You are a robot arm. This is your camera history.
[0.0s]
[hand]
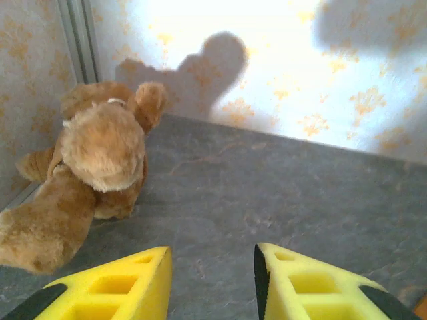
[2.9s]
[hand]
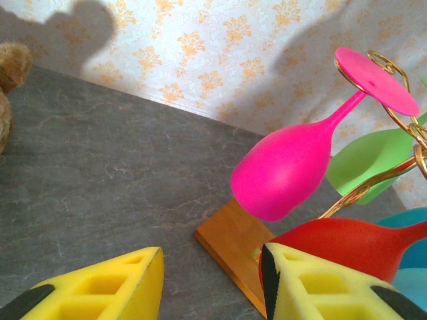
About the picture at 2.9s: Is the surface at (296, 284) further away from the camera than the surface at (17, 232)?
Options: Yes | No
No
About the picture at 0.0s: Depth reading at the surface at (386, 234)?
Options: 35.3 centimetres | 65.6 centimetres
35.3 centimetres
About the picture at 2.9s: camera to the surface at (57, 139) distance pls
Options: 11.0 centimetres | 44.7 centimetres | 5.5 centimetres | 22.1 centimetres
44.7 centimetres
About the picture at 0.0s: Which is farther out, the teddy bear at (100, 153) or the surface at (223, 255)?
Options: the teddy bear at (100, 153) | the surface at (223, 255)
the surface at (223, 255)
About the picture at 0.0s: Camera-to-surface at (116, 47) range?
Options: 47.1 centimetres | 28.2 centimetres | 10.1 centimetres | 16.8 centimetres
47.1 centimetres
